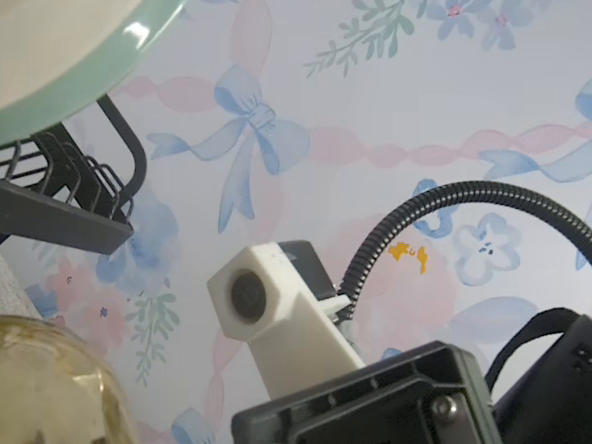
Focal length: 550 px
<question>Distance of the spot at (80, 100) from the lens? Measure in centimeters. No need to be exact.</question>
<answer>~16 cm</answer>
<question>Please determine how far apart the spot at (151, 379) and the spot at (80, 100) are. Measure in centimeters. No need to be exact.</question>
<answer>~60 cm</answer>
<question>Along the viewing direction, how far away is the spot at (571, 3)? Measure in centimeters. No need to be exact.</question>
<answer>~71 cm</answer>
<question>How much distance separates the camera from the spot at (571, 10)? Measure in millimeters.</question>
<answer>~711 mm</answer>
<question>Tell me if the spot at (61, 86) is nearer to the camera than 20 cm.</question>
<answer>Yes</answer>
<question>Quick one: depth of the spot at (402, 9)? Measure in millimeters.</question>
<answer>~727 mm</answer>
